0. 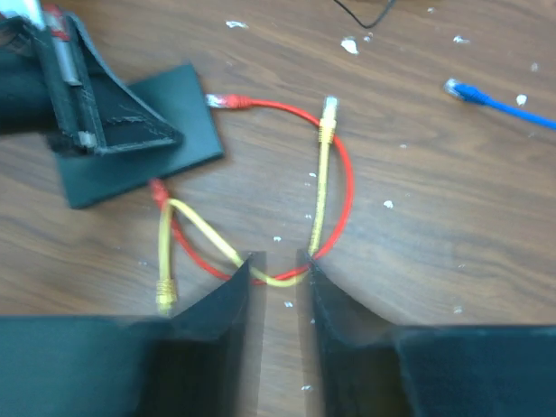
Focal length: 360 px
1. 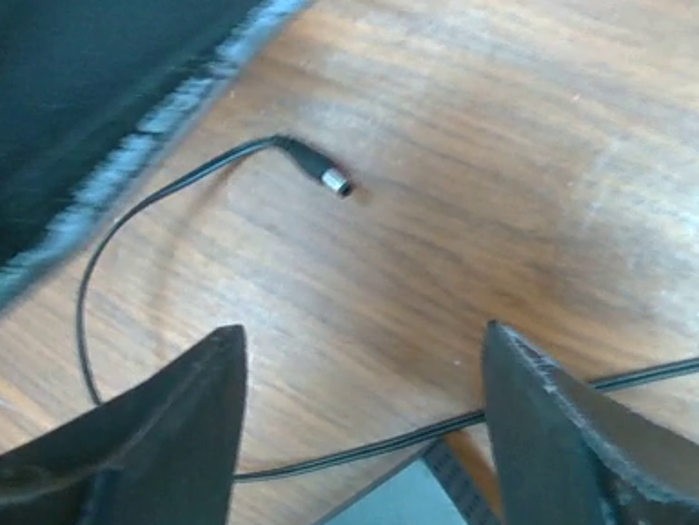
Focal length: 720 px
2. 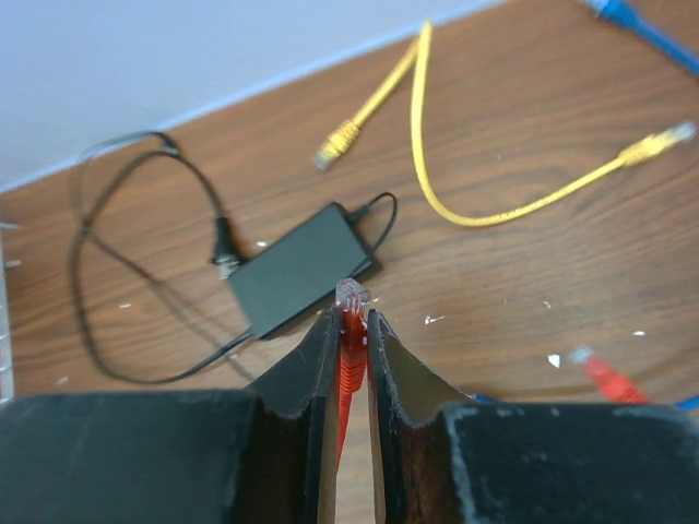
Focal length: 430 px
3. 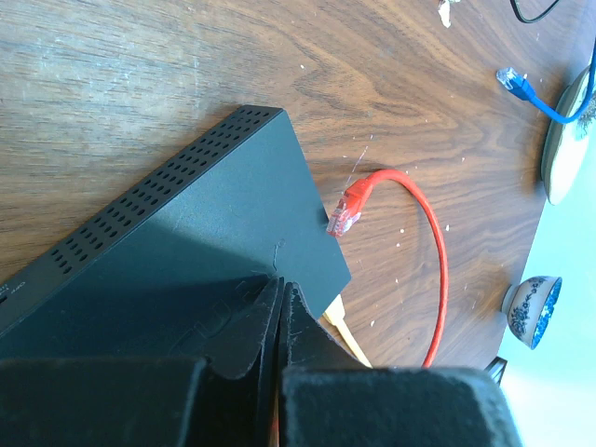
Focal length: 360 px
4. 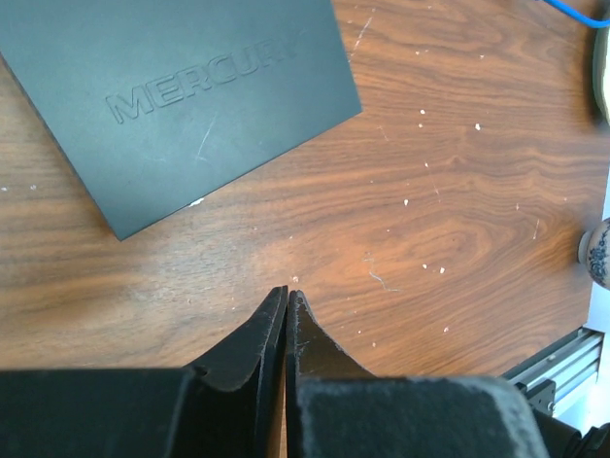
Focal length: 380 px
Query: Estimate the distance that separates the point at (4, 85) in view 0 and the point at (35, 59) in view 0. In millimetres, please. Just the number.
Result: 29
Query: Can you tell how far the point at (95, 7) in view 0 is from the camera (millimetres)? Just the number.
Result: 392
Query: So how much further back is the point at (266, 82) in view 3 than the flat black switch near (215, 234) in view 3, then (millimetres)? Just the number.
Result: 27
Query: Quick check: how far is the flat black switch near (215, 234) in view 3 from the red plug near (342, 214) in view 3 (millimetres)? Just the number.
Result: 58
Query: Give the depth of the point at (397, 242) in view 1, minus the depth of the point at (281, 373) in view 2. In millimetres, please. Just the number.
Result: 136
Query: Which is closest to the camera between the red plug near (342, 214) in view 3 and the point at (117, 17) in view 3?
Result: point at (117, 17) in view 3
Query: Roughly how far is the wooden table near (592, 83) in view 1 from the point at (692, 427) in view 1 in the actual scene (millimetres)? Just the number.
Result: 102
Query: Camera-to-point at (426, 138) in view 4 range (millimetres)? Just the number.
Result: 311
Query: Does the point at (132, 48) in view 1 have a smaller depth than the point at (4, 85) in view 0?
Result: Yes.
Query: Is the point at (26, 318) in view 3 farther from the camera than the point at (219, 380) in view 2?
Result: No.
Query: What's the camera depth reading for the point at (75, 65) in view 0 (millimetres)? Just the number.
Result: 252
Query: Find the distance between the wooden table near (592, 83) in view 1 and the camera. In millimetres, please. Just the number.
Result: 206
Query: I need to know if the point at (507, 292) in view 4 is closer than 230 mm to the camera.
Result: No.
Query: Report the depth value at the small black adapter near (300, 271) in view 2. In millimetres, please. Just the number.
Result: 315
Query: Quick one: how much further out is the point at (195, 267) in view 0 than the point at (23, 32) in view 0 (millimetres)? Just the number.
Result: 111
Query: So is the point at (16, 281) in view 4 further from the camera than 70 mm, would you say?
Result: Yes.
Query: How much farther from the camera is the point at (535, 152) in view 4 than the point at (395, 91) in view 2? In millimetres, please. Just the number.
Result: 81
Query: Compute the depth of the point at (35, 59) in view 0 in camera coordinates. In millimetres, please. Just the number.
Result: 244
